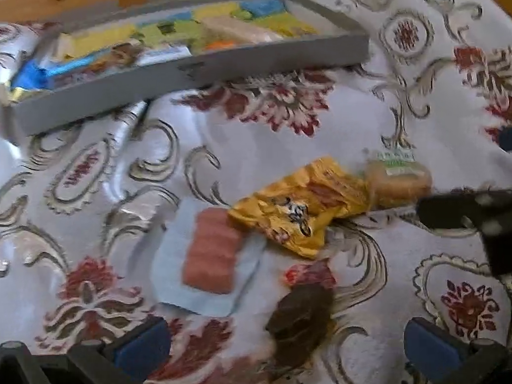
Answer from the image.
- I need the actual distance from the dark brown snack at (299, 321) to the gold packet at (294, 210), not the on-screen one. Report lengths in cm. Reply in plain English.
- Around 8.4 centimeters, point to point.
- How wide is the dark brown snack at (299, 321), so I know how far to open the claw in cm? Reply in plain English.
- Just about 2.8 centimeters.
